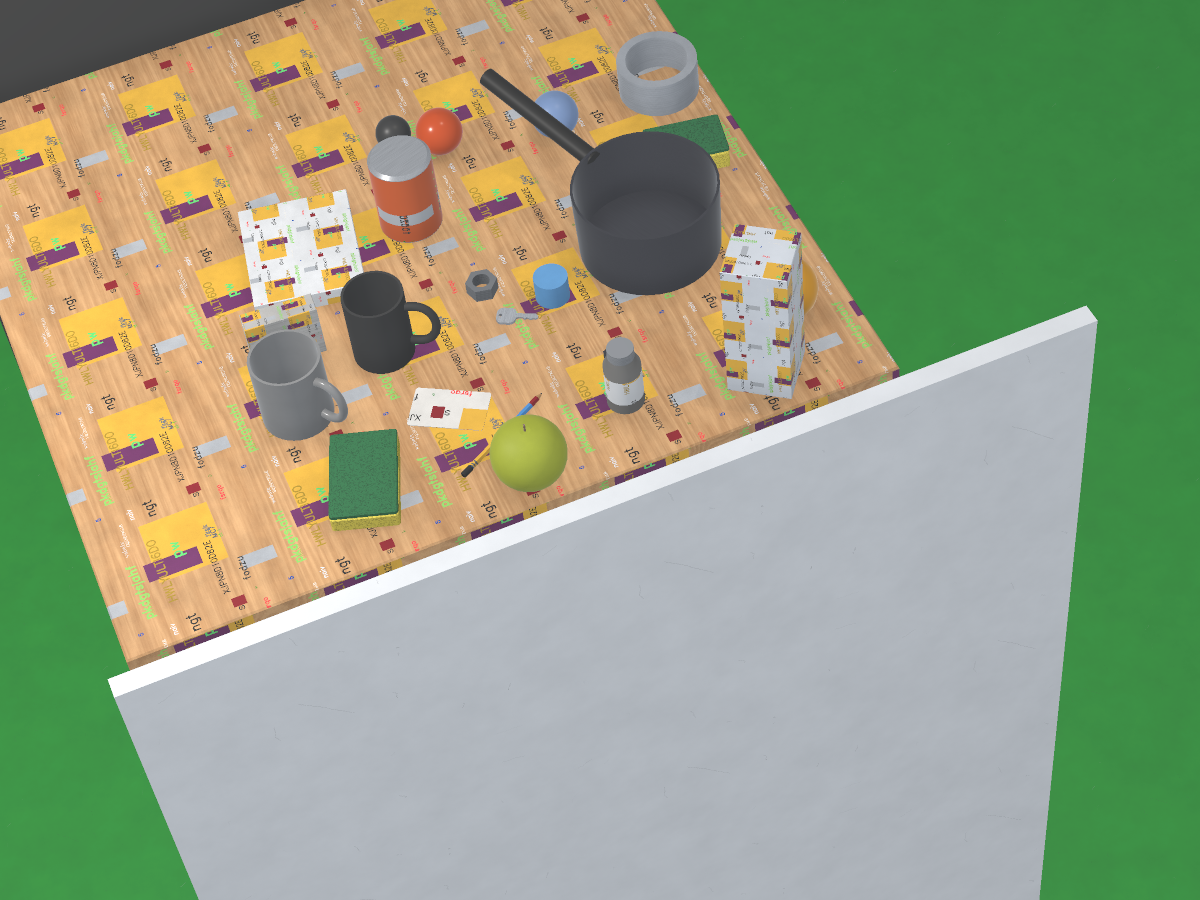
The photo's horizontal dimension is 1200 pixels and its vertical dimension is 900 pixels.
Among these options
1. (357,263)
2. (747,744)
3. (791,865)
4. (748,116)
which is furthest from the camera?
(748,116)

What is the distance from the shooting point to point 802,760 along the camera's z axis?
2.649m

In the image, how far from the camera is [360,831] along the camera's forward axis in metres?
2.420

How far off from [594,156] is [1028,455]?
77.1 centimetres

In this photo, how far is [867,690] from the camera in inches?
102.32

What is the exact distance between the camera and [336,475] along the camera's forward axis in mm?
2786

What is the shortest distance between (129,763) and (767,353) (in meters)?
1.291

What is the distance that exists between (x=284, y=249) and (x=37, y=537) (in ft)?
3.447

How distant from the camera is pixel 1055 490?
2.468 meters

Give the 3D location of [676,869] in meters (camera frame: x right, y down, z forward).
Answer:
(0.080, 0.439, 2.709)

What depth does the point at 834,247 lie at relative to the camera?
410.2 cm

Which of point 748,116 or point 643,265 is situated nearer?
point 643,265

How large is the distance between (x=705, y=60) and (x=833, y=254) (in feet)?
1.640

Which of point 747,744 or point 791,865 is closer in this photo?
point 747,744

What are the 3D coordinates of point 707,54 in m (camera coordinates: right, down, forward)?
(0.183, -0.672, 4.402)

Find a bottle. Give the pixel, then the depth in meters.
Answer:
(623, 377), 2.793 meters

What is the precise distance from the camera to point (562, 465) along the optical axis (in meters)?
2.753

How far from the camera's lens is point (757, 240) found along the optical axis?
8.937ft
